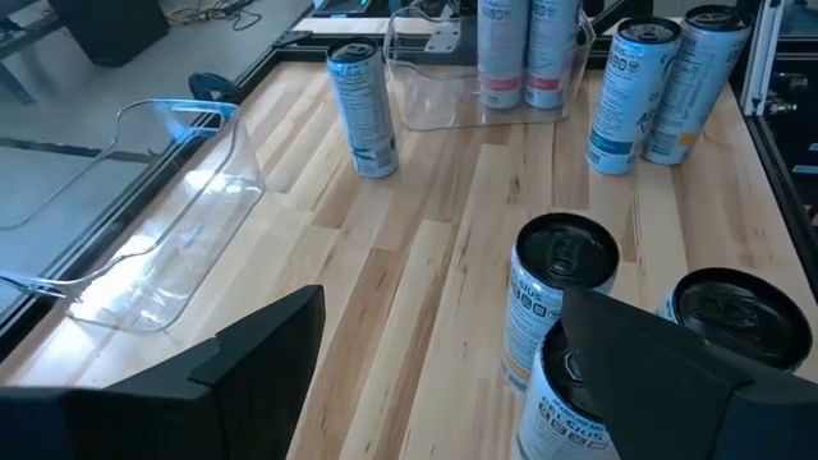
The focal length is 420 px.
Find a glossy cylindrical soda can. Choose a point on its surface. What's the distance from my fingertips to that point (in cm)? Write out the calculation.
Where the fingertips would meet: pixel (450, 305), depth: about 11.0 cm
Glossy cylindrical soda can: pixel (506, 78), depth: about 54.5 cm
Forward = object depth - fingertip depth = 54.5 - 11.0 = 43.5 cm
Right of the fingertips: about 11.5 cm
Down from the fingertips: about -22.3 cm
Distance = sqrt(forward^2 + right^2 + down^2) = sqrt(43.5^2 + 11.5^2 + (-22.3)^2) = 50.2 cm
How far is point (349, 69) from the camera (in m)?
0.41
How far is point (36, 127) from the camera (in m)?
2.54
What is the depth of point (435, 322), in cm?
37.9
